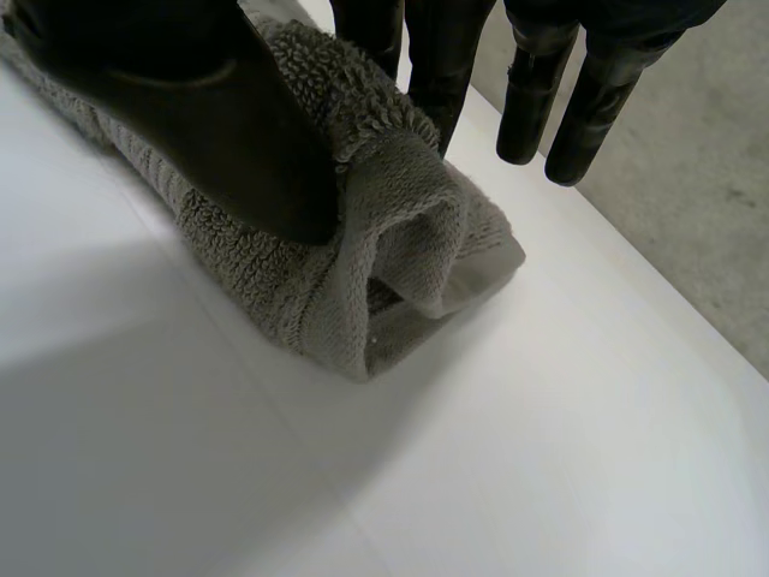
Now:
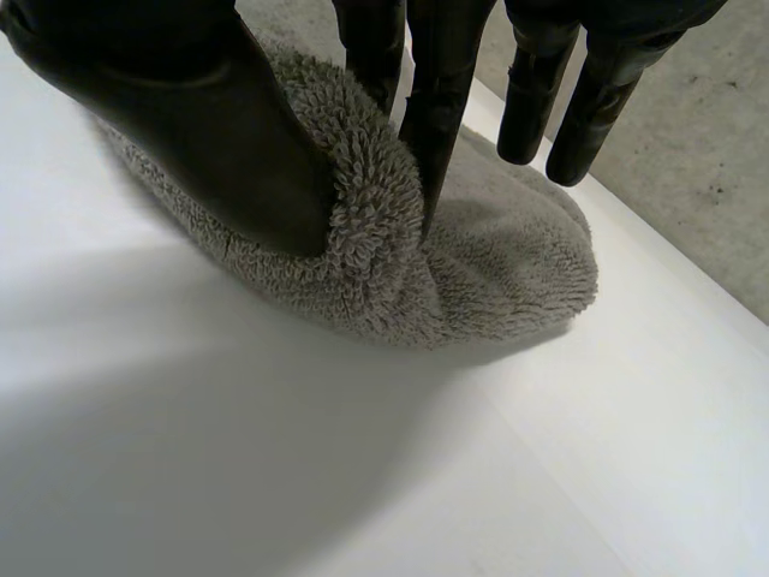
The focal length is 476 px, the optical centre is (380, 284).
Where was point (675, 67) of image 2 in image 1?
out of view
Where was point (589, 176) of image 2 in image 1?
hidden
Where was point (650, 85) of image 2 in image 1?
out of view
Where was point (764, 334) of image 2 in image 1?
[604, 230]
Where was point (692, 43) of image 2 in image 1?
out of view
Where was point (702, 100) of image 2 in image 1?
out of view
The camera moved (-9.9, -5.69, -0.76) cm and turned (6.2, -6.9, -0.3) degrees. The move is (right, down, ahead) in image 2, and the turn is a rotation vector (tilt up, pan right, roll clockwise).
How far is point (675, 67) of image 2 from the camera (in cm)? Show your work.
In image 1: out of view, so can't triangulate
Depth by eye: about 56.1 cm
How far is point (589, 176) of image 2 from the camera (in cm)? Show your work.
In image 1: hidden, so can't triangulate
Depth by eye: about 62.4 cm
